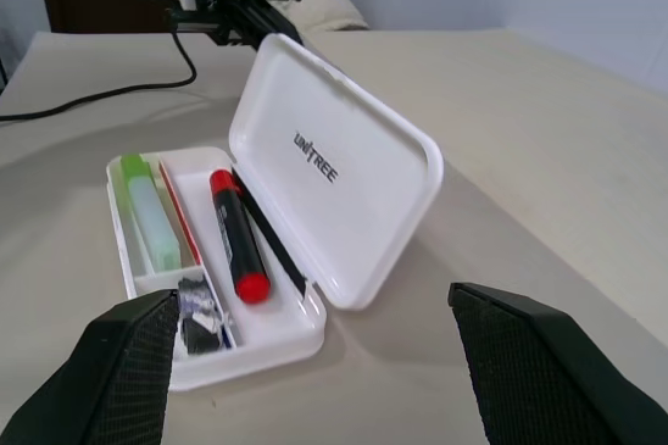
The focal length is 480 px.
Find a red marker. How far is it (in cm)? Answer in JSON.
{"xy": [251, 281], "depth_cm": 23.9}
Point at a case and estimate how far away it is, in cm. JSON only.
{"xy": [340, 177], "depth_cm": 24.2}
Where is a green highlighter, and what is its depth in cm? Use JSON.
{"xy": [161, 244], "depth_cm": 24.6}
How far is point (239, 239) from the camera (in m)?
0.262
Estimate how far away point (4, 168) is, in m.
0.345
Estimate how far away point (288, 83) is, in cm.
28.7
